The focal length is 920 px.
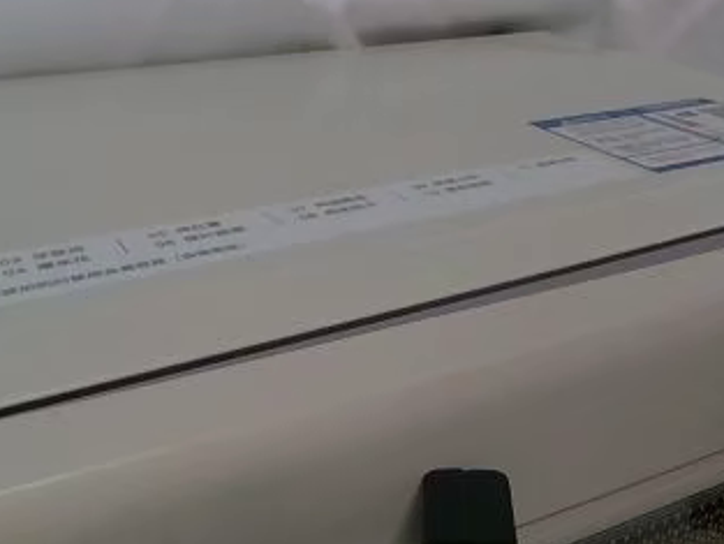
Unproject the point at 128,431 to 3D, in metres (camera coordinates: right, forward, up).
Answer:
(-0.040, 0.165, -0.027)

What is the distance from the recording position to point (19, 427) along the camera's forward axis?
166 millimetres

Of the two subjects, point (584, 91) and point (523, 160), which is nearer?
point (523, 160)

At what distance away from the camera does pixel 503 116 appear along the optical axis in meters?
0.333

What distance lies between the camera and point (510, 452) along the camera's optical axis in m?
0.183

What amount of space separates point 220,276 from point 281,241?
0.076ft

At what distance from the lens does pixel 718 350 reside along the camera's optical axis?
201 mm

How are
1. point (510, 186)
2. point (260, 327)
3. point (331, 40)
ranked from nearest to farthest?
point (260, 327), point (510, 186), point (331, 40)

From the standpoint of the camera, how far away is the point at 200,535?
166 millimetres

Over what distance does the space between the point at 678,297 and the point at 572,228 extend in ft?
0.132

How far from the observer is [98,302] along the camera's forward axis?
194mm

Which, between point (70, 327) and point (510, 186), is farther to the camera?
point (510, 186)

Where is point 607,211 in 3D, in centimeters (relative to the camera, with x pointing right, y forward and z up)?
(6.5, 24.2, 1.6)

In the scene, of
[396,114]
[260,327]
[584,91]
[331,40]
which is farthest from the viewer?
[331,40]

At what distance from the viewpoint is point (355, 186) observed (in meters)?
0.260

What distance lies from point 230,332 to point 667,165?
0.158 metres

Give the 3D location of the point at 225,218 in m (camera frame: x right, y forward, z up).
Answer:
(-0.035, 0.237, 0.014)

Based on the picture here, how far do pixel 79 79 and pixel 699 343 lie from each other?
29.5 cm

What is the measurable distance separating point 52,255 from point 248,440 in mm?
79

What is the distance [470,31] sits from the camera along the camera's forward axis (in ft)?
1.631

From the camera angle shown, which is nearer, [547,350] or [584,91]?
[547,350]

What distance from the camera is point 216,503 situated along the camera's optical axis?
0.165m

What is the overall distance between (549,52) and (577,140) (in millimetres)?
167
